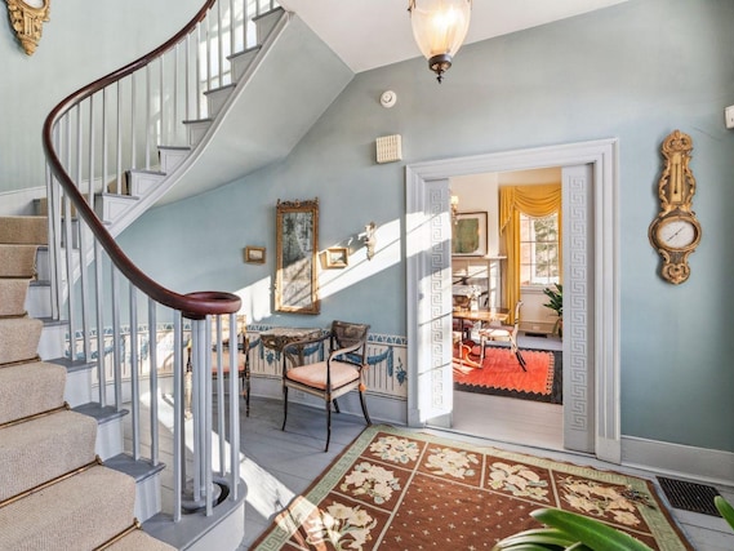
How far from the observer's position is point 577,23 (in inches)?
103

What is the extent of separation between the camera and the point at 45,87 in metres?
2.89

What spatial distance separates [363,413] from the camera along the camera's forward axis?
10.8 ft

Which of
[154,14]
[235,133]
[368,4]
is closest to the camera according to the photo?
[368,4]

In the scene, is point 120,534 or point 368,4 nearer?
point 120,534

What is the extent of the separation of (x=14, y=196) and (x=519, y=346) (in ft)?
21.5

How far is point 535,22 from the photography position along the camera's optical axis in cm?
269

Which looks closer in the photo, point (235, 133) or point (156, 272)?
point (235, 133)

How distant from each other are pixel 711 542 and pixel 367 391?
7.49 feet

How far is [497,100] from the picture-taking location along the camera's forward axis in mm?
2844

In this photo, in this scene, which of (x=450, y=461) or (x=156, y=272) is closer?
(x=450, y=461)

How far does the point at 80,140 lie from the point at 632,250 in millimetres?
3648

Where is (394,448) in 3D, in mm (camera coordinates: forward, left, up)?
(2736, -200, -1325)

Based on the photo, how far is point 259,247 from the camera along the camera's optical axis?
3766mm

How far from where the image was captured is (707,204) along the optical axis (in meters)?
2.37

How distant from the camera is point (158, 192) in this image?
267cm

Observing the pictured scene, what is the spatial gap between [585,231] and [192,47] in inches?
158

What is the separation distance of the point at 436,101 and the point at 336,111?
97cm

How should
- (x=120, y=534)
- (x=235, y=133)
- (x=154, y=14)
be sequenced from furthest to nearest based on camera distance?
1. (x=154, y=14)
2. (x=235, y=133)
3. (x=120, y=534)

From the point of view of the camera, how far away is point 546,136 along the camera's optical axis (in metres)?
2.72

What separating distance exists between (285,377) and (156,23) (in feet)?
12.7

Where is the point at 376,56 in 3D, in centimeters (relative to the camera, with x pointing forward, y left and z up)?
(303, -7, 186)

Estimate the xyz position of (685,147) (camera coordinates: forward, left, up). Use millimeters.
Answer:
(2375, -2024, 814)
